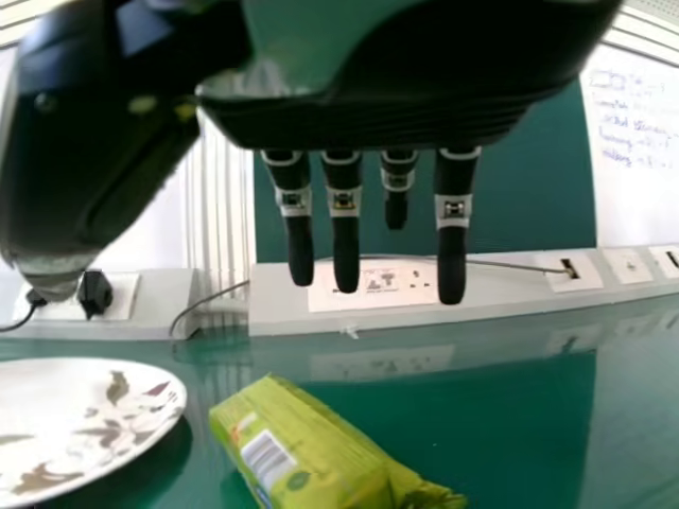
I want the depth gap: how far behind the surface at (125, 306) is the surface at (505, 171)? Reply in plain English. In this image, the surface at (505, 171) is behind the surface at (125, 306) by roughly 5.8 inches.
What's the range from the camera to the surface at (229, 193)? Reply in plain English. The photo places the surface at (229, 193) at a depth of 24.2 inches.
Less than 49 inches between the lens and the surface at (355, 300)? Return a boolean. True
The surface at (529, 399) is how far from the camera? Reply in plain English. The surface at (529, 399) appears at a camera distance of 11.1 inches.
